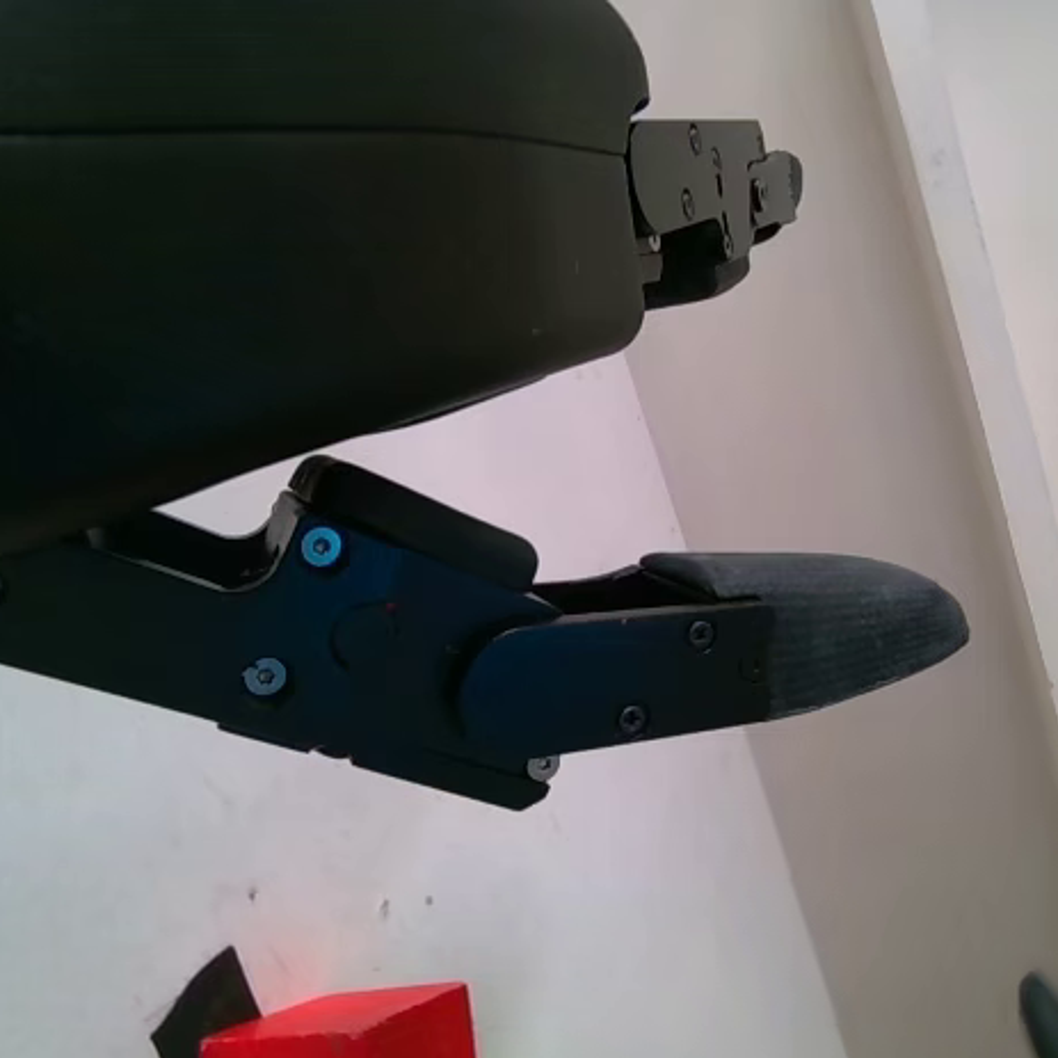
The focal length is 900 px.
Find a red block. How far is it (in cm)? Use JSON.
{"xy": [373, 1040], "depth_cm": 18.5}
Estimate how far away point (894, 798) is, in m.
0.614
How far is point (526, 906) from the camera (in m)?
0.340
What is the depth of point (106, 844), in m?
0.189
